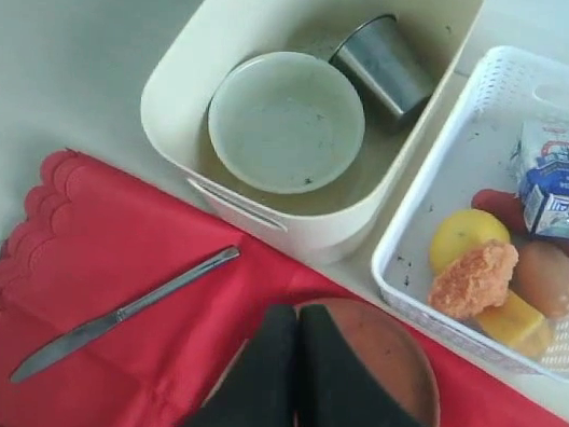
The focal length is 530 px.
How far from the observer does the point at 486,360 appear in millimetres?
392

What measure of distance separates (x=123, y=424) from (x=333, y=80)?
1.059 feet

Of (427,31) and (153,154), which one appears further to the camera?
(153,154)

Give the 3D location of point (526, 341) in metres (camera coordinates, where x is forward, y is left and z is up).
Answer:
(0.348, -0.157, -0.083)

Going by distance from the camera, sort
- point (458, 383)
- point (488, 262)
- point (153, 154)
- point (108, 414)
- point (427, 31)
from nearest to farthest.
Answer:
1. point (488, 262)
2. point (458, 383)
3. point (108, 414)
4. point (427, 31)
5. point (153, 154)

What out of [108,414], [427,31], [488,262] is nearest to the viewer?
[488,262]

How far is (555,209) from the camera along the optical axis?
0.364 meters

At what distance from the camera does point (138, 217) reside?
1.543ft

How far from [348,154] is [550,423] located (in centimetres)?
24.9

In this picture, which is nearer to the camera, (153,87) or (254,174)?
(153,87)

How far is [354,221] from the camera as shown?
0.348 metres

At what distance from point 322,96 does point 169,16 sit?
210 millimetres

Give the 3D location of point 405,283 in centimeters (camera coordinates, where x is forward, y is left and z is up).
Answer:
(43.3, -9.9, -5.7)

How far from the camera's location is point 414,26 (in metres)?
0.459

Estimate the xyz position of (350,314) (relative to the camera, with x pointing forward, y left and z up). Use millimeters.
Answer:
(414, -51, -78)

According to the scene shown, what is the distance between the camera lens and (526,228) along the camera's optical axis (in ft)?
1.285

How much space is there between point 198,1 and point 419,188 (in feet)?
1.125

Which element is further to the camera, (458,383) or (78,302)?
(78,302)

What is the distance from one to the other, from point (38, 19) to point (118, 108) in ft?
0.528

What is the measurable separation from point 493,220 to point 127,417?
1.030 feet

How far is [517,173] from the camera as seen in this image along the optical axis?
1.362 feet

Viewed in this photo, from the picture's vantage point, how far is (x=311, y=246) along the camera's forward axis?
0.384 meters

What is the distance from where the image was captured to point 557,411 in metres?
0.388
